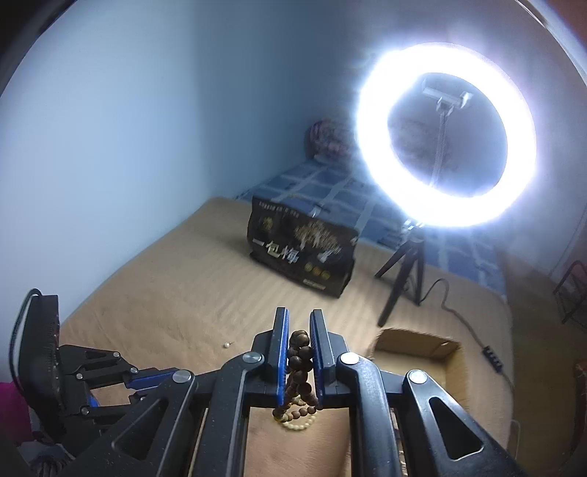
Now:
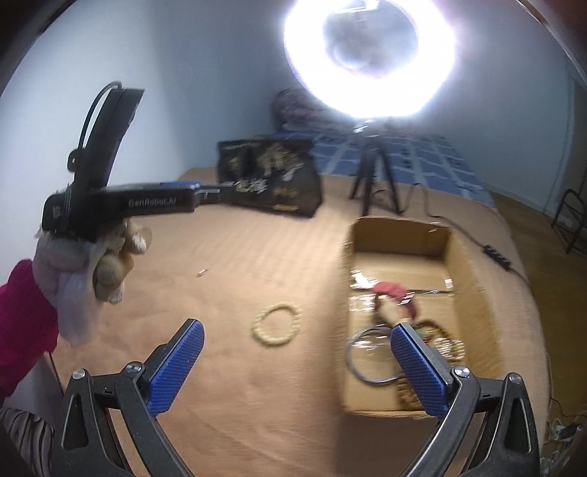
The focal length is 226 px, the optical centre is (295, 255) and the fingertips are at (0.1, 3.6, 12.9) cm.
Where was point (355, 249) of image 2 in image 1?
[375, 348]
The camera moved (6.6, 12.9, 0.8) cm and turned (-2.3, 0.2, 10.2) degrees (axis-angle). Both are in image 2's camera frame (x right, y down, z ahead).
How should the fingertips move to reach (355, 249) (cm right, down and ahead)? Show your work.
Same point in image 1: (375, 348)
Lens distortion: too large to triangulate
Estimated depth ≈ 34.9 cm
Right of the camera ≈ 9.6 cm
Down from the camera ≈ -0.9 cm
Offset = (right, down, depth) − fingertips = (9.6, -0.9, 34.9) − (0.1, 3.6, 12.9) = (9.5, -4.5, 22.0) cm
Would closing now pinch that exact spot? no
